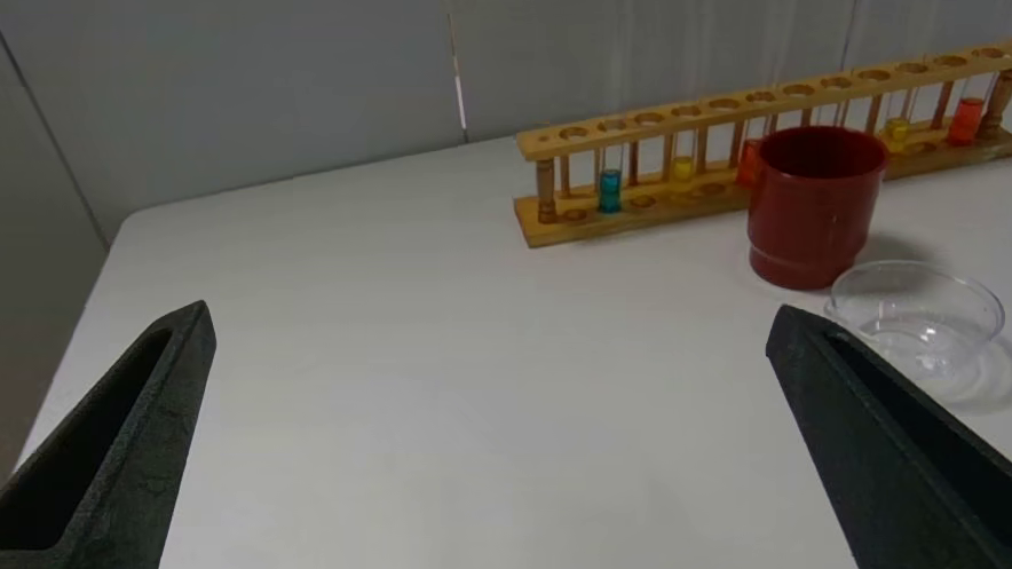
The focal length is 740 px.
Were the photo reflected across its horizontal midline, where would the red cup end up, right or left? right
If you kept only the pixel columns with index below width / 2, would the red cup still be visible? no
